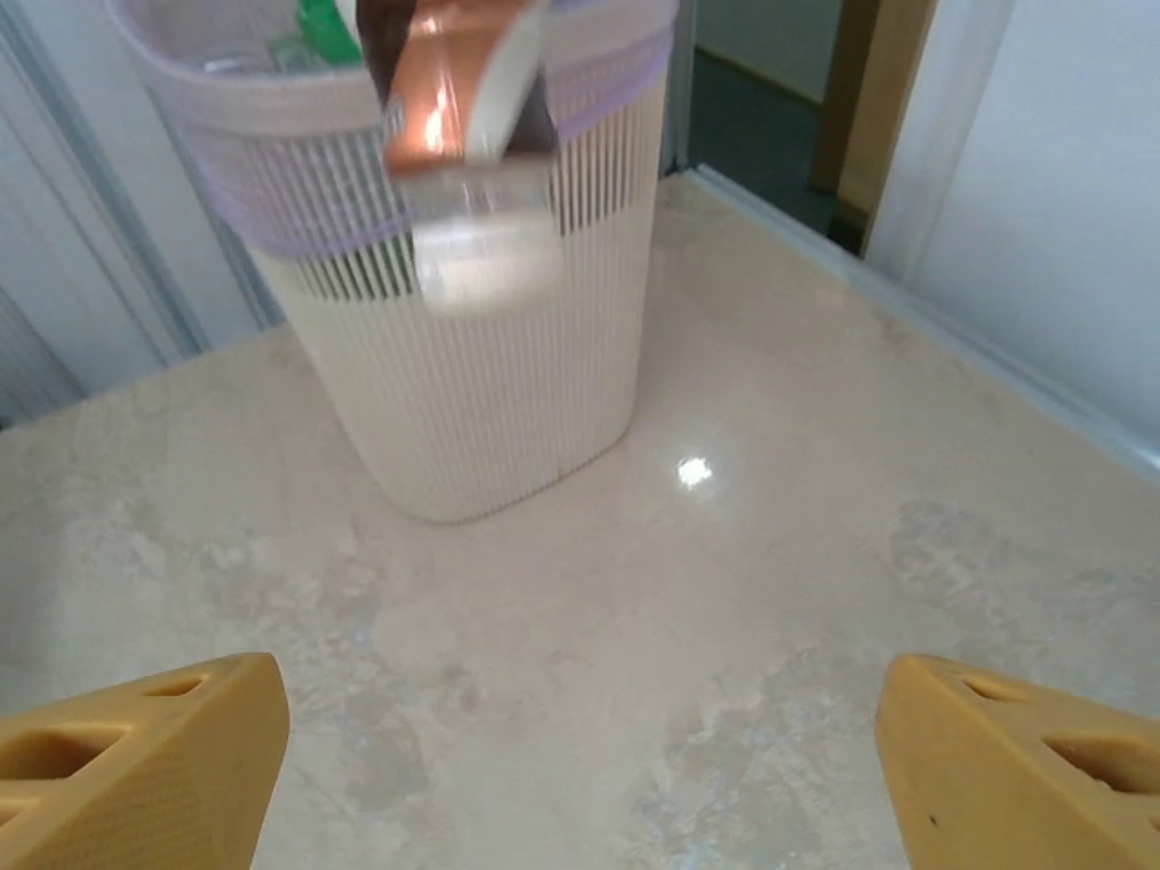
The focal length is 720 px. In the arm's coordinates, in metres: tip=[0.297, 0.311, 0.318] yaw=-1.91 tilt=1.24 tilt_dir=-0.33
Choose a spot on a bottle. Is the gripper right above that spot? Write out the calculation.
Bottle: at (454, 109)
Spot straight below the gripper: below the picture
Error right in the picture: about -0.023 m
Error up in the picture: about 0.096 m
Picture right, in the arm's axes = (cos(yaw), sin(yaw)) = (cos(-1.91), sin(-1.91)) = (-0.333, -0.943)
Picture up, in the arm's axes = (-sin(yaw), cos(yaw)) = (0.943, -0.333)
Move = error right * picture right + error up * picture up = -0.023 * (-0.333, -0.943) + 0.096 * (0.943, -0.333) = (0.098, -0.010) m
New position = tip + move = (0.297, 0.311) + (0.098, -0.010) = (0.395, 0.301) m
Length of the move = sqrt(0.098^2 + (-0.010)^2) = 0.099 m
Lined up (within 0.02 m)? 0.099 >= 0.02, so no
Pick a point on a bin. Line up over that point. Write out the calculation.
Bin: at (472, 347)
Spot straight below the gripper: below the picture
Error right in the picture: about -0.061 m
Error up in the picture: about 0.249 m
Picture right, in the arm's axes = (cos(yaw), sin(yaw)) = (cos(-1.91), sin(-1.91)) = (-0.333, -0.943)
Picture up, in the arm's axes = (-sin(yaw), cos(yaw)) = (0.943, -0.333)
Move = error right * picture right + error up * picture up = -0.061 * (-0.333, -0.943) + 0.249 * (0.943, -0.333) = (0.255, -0.025) m
New position = tip + move = (0.297, 0.311) + (0.255, -0.025) = (0.552, 0.286) m
Length of the move = sqrt(0.255^2 + (-0.025)^2) = 0.256 m
Lined up to begin with (within 0.02 m)? 0.256 >= 0.02, so no
